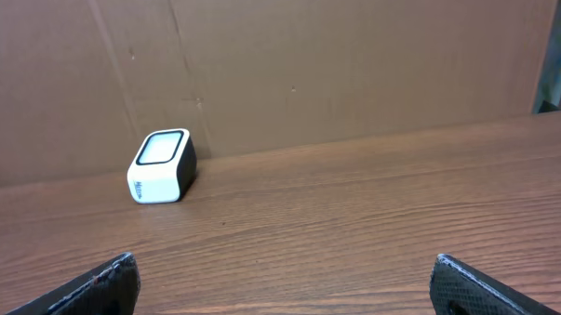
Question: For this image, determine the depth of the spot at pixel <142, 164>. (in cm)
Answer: I'd say 51.5 cm.

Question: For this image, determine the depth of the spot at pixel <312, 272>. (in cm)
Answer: I'd say 32.6 cm.

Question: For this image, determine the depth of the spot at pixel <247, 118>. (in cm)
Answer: I'd say 62.9 cm.

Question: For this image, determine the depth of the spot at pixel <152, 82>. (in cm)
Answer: I'd say 60.3 cm.

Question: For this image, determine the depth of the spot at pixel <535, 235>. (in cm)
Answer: I'd say 32.4 cm.

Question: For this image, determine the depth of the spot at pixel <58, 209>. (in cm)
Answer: I'd say 55.0 cm.

